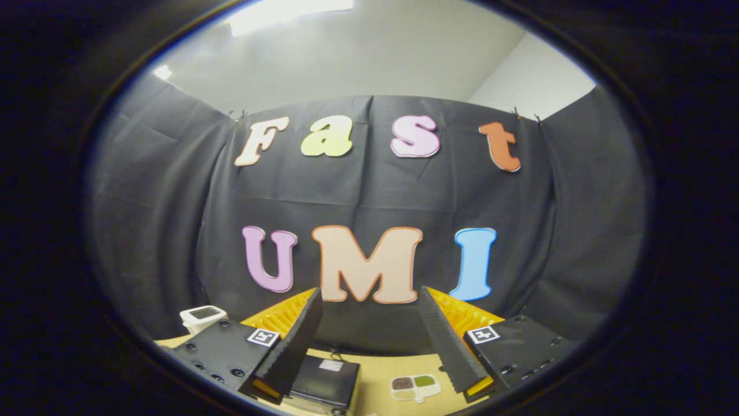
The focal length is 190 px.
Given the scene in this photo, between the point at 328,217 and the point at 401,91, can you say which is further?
the point at 401,91

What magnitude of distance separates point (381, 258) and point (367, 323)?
0.29 m

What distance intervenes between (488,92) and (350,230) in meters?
1.92

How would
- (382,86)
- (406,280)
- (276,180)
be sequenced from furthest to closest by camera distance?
(382,86) → (276,180) → (406,280)

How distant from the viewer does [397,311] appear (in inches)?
22.63

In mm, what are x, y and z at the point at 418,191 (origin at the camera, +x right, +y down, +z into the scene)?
(157, -97, 649)

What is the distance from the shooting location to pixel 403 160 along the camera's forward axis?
26.90 inches

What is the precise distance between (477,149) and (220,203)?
3.922ft

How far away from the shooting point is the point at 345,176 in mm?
682

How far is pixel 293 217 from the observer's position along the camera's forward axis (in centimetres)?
66.7

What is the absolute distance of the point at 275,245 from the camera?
66.0 centimetres

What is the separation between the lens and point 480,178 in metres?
0.63

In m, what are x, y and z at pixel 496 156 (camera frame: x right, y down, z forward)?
(0.512, -0.285, 0.640)

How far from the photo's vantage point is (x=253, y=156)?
73.1cm

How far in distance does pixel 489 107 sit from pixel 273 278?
1375mm

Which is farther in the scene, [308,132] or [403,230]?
[308,132]

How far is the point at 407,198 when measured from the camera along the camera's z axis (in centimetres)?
64.6

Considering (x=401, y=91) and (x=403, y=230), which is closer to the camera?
(x=403, y=230)

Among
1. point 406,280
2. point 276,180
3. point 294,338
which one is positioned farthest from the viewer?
point 276,180

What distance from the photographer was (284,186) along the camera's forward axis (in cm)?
69.4

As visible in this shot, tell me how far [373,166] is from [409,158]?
0.14m

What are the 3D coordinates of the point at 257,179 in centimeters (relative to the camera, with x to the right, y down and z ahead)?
(-51.6, -18.0, 70.9)

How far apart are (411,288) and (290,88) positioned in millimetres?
2294
